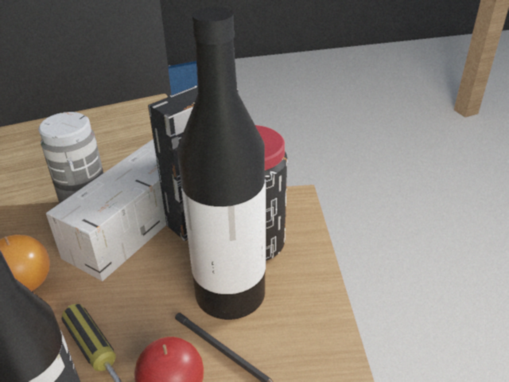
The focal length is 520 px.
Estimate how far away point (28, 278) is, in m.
0.536
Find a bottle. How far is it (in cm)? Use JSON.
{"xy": [223, 179], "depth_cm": 42.4}
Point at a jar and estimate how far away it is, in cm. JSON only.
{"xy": [70, 153], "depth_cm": 58.9}
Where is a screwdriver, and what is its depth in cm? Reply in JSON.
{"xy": [90, 339], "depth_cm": 48.9}
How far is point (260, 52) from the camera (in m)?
3.005
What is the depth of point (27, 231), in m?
0.645
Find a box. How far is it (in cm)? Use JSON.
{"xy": [110, 215], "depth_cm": 55.8}
